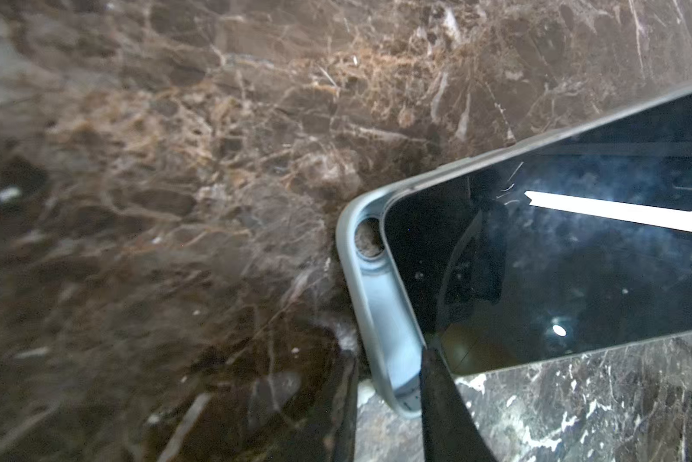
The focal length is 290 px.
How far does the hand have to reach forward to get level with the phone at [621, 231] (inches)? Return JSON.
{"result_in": 0.4}
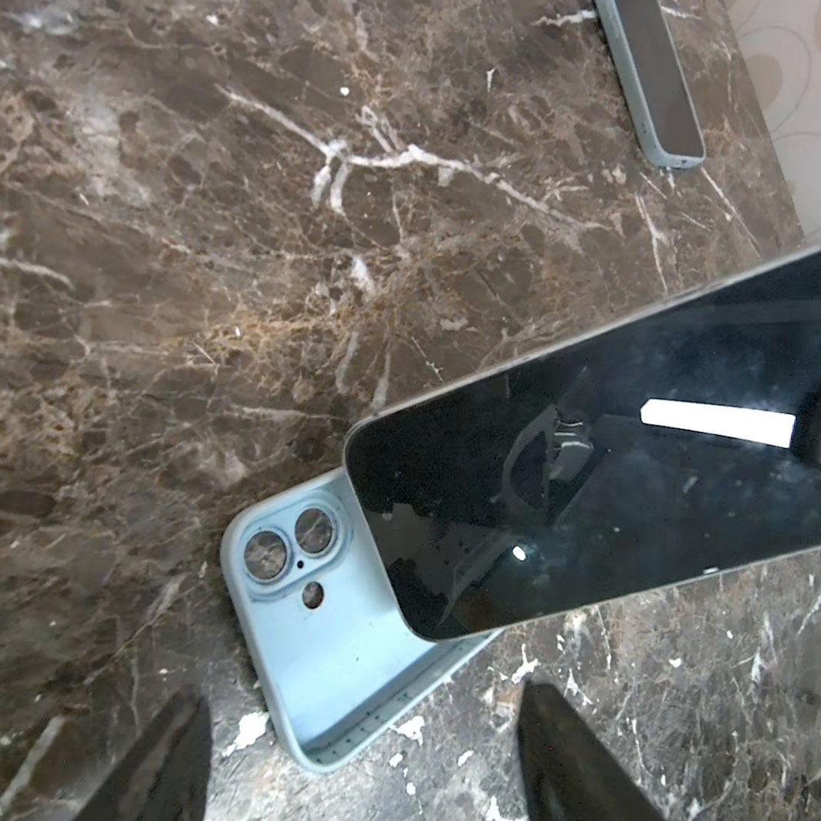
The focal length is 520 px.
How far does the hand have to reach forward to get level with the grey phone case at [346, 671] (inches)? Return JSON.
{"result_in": 2.1}
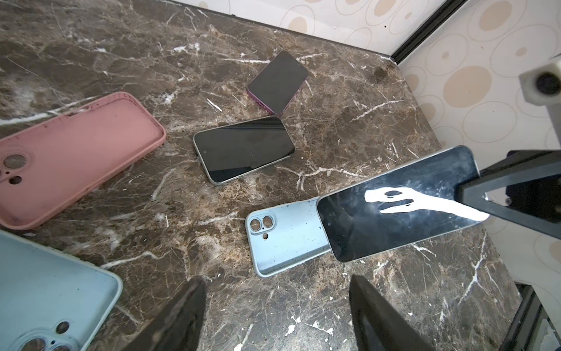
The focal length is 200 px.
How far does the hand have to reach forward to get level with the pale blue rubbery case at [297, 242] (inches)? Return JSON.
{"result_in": 5.6}
